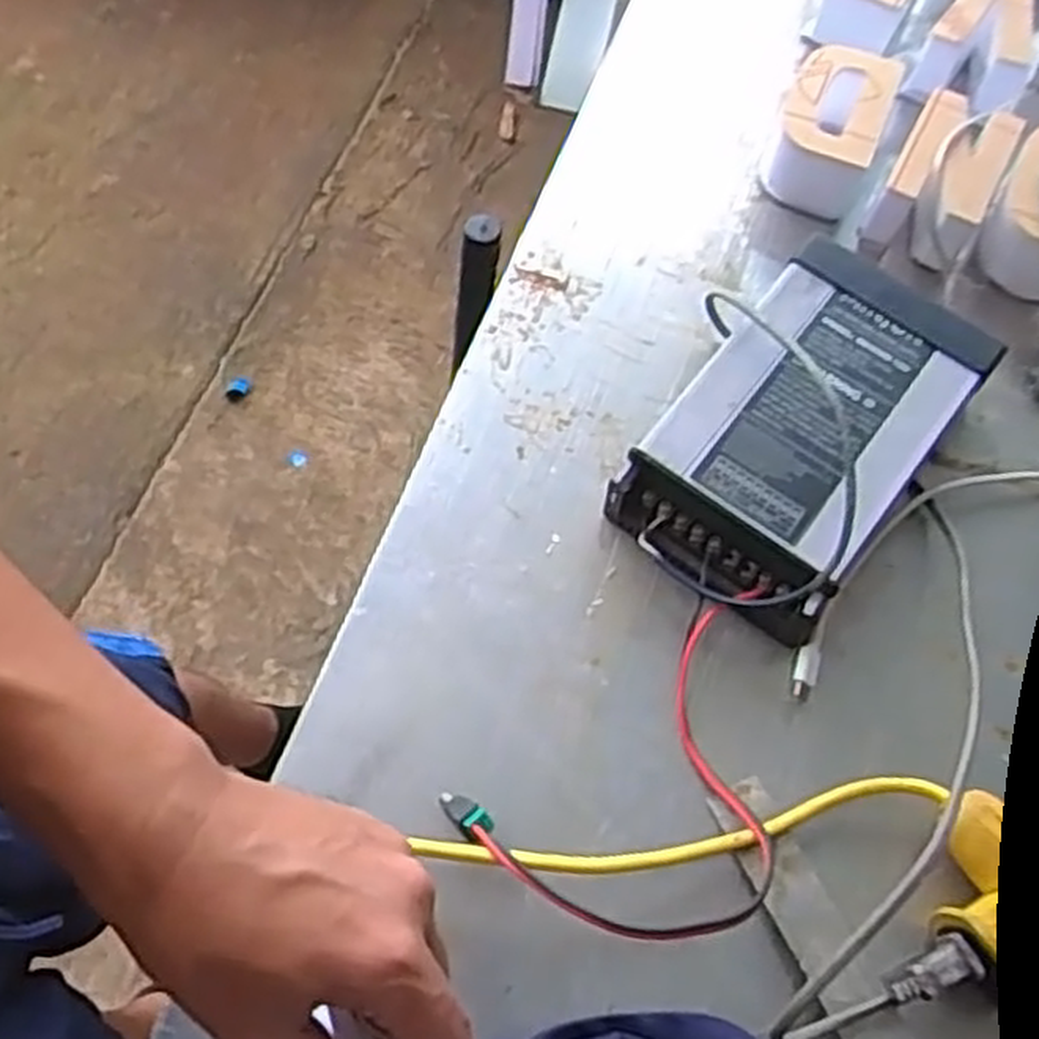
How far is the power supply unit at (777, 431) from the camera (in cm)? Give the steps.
Edges: (899, 282), (696, 576)
Actual size: about 17.4 cm
Size in the image = sqrt((899 - 696)^2 + (576 - 282)^2) = 357 px
Focal length: about 1070 px
Depth = focal length * actual size / size in the image = 1070 * 17.4 / 357 = 52.2 cm
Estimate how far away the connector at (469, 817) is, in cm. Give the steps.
Edges: (439, 796), (478, 842)
Actual size: about 2.5 cm
Size in the image = sqrt((478 - 439)^2 + (842 - 796)^2) = 60 px
Depth = focal length * actual size / size in the image = 1070 * 2.5 / 60 = 44.6 cm
